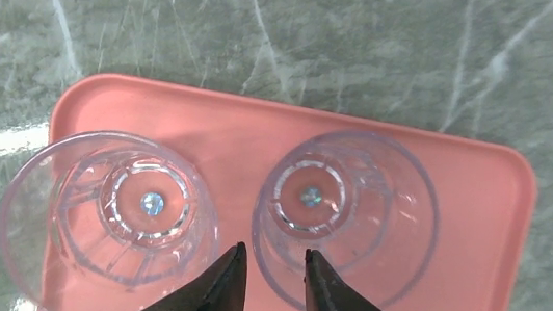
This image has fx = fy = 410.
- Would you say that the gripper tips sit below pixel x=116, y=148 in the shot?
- yes
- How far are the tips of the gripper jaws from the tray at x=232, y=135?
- 0.119 m
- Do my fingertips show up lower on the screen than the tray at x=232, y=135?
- yes
